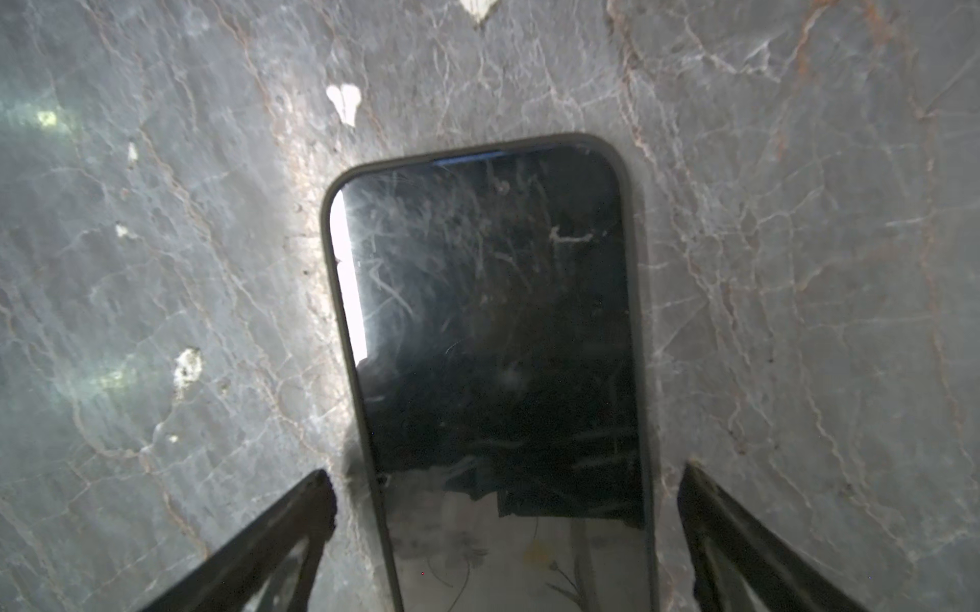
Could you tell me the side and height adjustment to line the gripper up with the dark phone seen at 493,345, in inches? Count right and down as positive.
(+0.0, -1.5)
